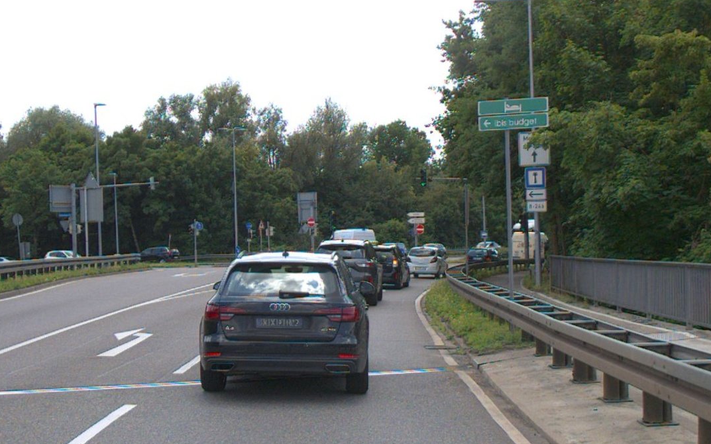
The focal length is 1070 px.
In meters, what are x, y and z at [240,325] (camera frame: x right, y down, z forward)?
(-1.10, 0.95, 10.24)

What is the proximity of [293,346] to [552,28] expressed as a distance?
23661 mm

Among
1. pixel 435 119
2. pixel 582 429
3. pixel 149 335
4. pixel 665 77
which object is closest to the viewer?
pixel 582 429

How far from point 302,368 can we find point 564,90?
21.9m

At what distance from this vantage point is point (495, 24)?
43556mm

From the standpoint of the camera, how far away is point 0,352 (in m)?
14.8

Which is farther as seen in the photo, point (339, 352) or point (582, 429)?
point (339, 352)

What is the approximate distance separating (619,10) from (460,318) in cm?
1415

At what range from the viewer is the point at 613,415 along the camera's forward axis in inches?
363

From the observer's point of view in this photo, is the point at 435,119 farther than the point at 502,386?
Yes

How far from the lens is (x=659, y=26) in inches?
1172

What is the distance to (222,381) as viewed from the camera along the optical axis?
36.1 ft

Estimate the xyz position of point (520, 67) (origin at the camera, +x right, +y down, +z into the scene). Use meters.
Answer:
(5.60, -4.98, 37.07)

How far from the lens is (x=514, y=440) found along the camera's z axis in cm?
855

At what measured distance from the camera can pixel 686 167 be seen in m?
27.3

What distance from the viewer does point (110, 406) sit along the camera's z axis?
33.4 feet

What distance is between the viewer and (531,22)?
33.2m

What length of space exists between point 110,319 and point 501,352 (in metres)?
10.3

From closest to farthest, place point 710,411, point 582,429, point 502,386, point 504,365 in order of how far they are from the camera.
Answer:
1. point 710,411
2. point 582,429
3. point 502,386
4. point 504,365

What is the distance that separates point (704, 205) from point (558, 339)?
15969 mm

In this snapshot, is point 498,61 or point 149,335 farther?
point 498,61

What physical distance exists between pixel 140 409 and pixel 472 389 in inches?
146

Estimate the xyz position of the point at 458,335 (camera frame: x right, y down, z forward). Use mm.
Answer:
(1700, 1811, 17971)
